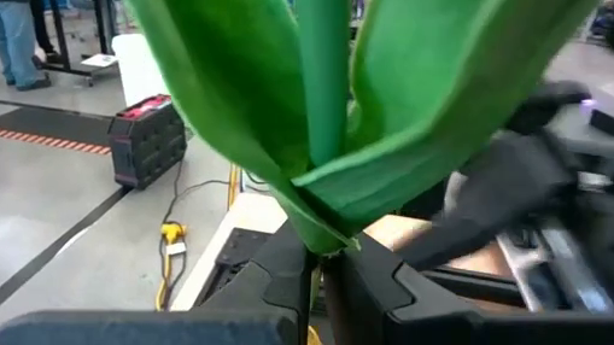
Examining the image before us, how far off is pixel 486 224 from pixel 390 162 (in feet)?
0.322

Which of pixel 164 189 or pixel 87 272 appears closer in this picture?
pixel 87 272

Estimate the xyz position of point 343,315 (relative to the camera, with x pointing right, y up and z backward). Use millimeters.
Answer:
(7, -29, -80)

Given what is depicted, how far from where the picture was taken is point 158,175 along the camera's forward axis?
7.036 ft

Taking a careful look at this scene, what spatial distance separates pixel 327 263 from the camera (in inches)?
3.48

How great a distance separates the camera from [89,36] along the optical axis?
3.864 m

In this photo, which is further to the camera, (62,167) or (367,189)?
(62,167)

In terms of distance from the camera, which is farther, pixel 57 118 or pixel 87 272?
pixel 57 118

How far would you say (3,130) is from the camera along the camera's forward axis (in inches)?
98.94

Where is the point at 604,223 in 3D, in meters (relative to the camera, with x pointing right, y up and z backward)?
(0.110, -0.019, -0.151)

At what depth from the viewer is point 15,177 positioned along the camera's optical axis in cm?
203.2

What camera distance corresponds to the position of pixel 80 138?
2.516 meters

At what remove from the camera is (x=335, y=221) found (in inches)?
3.26

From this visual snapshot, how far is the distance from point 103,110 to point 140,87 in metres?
0.547

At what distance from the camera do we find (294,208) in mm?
78

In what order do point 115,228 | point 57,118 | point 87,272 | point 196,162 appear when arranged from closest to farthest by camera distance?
point 87,272, point 115,228, point 196,162, point 57,118

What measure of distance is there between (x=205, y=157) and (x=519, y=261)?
2.202 m

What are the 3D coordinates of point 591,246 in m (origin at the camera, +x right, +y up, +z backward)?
(0.105, -0.027, -0.152)

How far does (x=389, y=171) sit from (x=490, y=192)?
9.9 centimetres

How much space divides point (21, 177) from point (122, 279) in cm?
108.6

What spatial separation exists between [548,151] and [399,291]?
0.415 ft

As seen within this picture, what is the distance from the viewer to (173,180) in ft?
7.073

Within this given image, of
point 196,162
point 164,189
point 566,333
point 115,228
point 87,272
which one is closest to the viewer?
point 566,333
